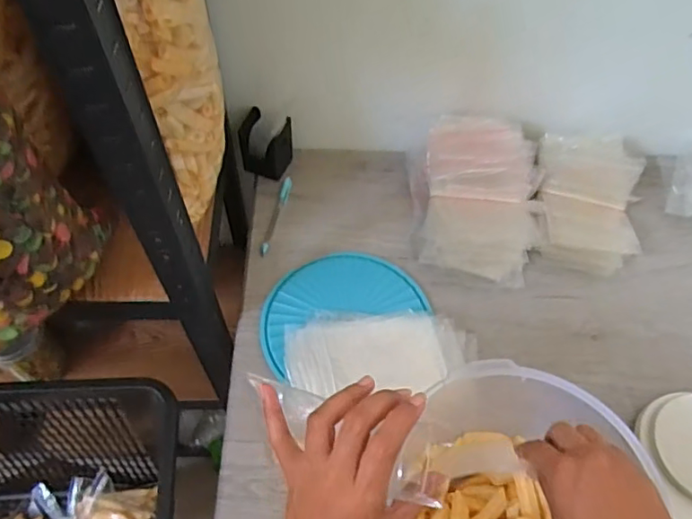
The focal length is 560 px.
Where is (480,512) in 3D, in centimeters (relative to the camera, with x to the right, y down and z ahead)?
(13.0, 24.5, 55.3)

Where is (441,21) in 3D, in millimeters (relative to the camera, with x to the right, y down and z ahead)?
(122, -309, 735)

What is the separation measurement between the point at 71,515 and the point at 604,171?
35.30 inches

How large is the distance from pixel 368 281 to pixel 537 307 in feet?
0.700

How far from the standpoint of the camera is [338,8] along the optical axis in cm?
74.1

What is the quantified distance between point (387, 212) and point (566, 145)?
25.2 cm

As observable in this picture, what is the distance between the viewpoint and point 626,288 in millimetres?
745

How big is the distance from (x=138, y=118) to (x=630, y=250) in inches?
24.18

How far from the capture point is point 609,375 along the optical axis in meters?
0.687

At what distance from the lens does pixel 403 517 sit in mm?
388

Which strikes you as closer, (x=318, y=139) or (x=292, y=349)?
(x=292, y=349)

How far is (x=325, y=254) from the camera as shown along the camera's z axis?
0.756 meters

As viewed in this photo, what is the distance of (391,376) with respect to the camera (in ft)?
2.126

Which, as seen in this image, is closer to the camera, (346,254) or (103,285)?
(103,285)

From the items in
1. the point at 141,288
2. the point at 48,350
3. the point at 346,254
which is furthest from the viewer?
the point at 48,350

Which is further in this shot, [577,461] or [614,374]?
[614,374]

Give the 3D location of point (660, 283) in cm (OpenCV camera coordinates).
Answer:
(40.6, 3.1, 75.4)

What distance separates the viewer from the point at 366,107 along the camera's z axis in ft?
2.659

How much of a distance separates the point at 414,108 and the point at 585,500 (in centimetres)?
55.9

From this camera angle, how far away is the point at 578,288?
0.735m

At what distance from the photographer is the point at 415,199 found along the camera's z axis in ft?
2.564

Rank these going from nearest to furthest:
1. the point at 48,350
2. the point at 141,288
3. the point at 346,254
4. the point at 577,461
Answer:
the point at 577,461 → the point at 141,288 → the point at 346,254 → the point at 48,350

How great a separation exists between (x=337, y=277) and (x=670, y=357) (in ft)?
1.373
